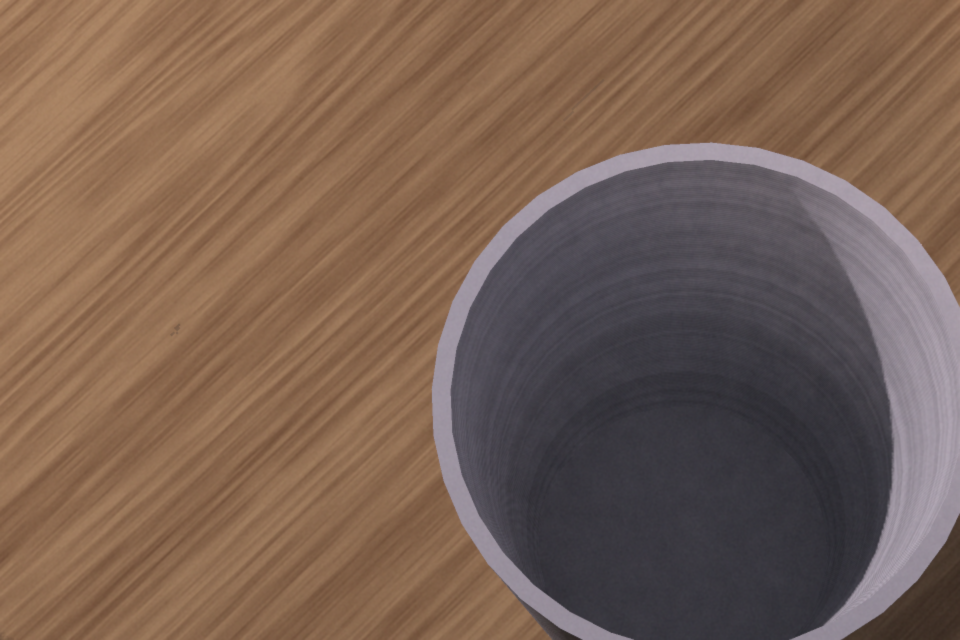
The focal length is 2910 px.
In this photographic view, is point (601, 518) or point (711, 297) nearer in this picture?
point (711, 297)

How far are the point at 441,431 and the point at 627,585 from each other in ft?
0.344

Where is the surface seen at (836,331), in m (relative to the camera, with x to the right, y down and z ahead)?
(0.062, 0.002, 0.509)

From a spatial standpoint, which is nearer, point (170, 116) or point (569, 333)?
point (569, 333)

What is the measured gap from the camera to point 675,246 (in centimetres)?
50.3

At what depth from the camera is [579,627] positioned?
1.483 feet

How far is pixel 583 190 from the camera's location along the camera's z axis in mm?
475

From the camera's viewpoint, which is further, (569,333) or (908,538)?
(569,333)

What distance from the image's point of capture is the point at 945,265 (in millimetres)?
578

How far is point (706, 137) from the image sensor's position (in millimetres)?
587

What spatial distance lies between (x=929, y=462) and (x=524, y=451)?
0.085 m

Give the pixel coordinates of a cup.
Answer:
(702,401)

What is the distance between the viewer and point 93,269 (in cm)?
58.3

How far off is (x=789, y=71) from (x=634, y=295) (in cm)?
9.4

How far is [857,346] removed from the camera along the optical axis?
1.660 ft

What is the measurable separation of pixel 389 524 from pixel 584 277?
8.6 centimetres

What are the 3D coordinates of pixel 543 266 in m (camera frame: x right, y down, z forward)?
(0.011, -0.009, 0.488)

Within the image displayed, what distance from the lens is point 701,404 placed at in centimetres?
56.4
